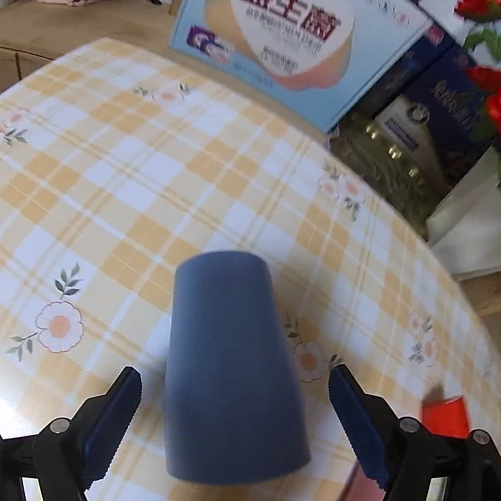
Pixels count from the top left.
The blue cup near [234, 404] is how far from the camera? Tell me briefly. From the lens, the blue cup near [234, 404] is about 4.1 inches away.
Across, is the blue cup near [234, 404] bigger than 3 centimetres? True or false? true
